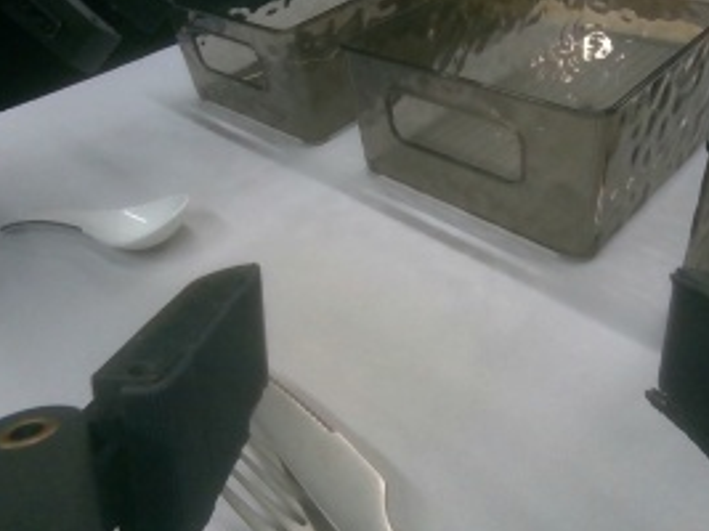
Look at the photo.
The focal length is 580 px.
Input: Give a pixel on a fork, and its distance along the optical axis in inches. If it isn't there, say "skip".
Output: (x=269, y=500), 7.9 inches
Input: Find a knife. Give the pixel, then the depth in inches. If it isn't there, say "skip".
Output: (x=346, y=492), 7.6 inches
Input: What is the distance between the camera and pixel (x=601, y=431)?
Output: 7.7 inches
